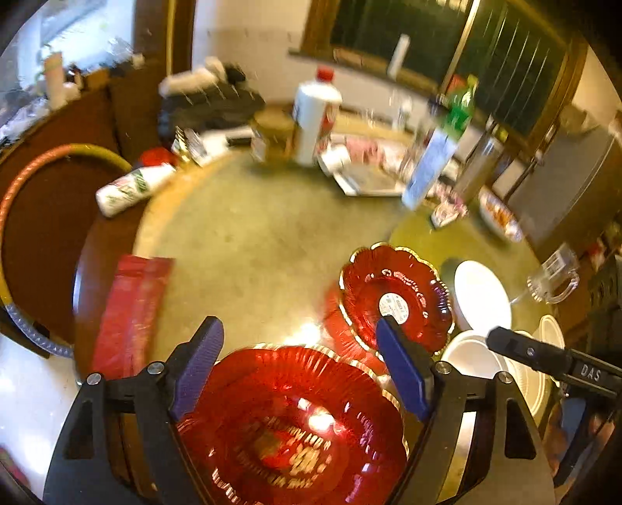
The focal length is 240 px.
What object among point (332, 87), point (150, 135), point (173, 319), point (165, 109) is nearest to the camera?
point (173, 319)

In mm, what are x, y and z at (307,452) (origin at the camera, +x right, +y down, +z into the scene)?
(8, 183, 167)

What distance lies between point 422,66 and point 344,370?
1814 millimetres

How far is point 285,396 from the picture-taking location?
0.195m

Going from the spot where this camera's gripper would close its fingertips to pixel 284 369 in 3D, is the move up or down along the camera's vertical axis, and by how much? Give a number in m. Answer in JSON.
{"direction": "down", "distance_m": 0.063}

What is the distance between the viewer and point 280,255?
0.332m

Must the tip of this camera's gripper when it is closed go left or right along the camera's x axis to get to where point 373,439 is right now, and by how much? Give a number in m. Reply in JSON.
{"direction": "right", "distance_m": 0.067}

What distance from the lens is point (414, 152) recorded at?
1.542 ft

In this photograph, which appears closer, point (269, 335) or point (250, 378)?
point (250, 378)

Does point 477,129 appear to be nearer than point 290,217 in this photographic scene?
No

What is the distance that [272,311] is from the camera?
283 millimetres

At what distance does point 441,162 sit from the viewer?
335mm

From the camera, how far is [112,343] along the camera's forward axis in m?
0.200

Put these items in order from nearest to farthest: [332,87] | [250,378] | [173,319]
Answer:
[250,378] → [173,319] → [332,87]

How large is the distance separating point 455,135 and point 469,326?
62.7 cm

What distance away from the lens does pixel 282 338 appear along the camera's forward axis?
0.266m

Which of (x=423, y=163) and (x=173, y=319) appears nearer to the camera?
(x=173, y=319)

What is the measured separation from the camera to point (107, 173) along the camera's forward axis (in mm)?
787

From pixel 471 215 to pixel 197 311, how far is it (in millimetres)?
635

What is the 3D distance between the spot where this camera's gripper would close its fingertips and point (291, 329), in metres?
0.154

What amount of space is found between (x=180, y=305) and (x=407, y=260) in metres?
0.298

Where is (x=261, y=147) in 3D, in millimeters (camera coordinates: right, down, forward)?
(-64, -183, 378)

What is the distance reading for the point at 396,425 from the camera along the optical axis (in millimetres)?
156

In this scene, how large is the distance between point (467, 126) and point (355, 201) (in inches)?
20.13

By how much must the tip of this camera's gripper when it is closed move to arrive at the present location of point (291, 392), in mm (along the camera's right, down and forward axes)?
(-7, 93, 67)

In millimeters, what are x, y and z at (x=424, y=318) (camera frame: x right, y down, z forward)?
(162, 82, 274)

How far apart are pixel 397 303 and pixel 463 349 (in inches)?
4.18
